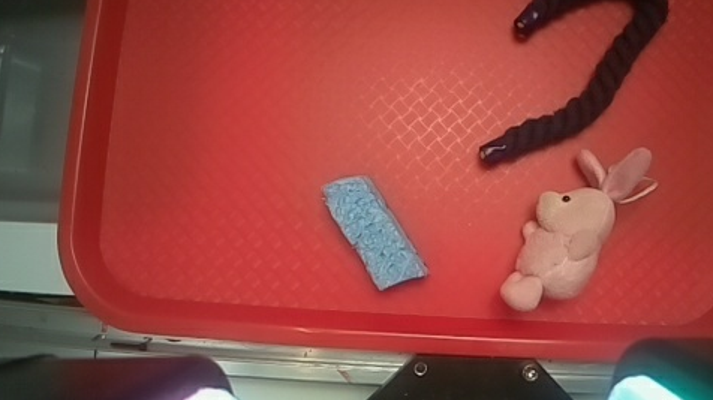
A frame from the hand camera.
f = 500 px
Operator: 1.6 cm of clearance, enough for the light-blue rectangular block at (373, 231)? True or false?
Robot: False.
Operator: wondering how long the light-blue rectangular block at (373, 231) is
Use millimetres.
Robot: 66 mm.
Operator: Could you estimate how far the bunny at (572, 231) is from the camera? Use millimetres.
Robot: 258 mm.
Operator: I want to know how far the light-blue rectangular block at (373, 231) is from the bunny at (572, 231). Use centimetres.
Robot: 10.5 cm.
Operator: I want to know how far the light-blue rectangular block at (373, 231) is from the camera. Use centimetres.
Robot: 26.8 cm.
